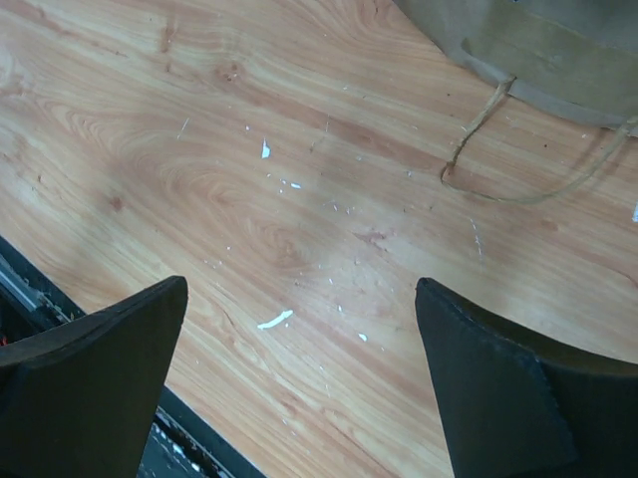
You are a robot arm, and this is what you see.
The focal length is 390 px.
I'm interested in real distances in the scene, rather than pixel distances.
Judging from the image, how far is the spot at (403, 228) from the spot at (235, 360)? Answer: Best guess: 6.8 in.
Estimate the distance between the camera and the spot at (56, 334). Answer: I'd say 3.5 in.
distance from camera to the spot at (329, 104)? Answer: The depth is 11.8 in.
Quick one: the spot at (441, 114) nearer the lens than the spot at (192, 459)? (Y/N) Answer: Y
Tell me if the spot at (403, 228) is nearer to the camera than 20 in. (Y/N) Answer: Y
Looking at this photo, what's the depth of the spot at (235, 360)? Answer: The spot at (235, 360) sits about 12.5 in away.
